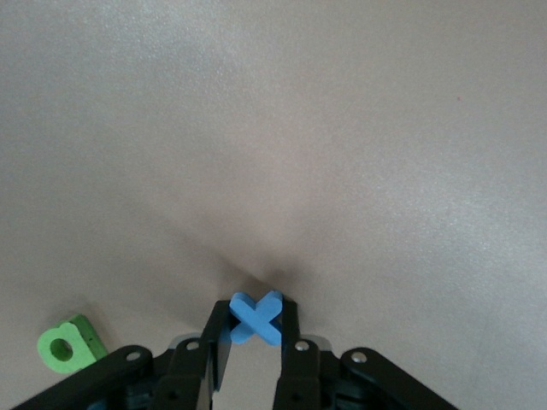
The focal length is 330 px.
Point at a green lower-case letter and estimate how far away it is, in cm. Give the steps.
Position in the image: (69, 346)
Edge pixels: (43, 361), (95, 332)
Apparent size = √((95 − 43)² + (361 − 332)²) = 60 px
Actual size ≈ 2.7 cm
Depth = focal length × actual size / apparent size = 330 × 2.7 / 60 = 14.9 cm
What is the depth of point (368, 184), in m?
0.147
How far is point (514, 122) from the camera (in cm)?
14.1
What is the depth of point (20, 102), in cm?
14.3
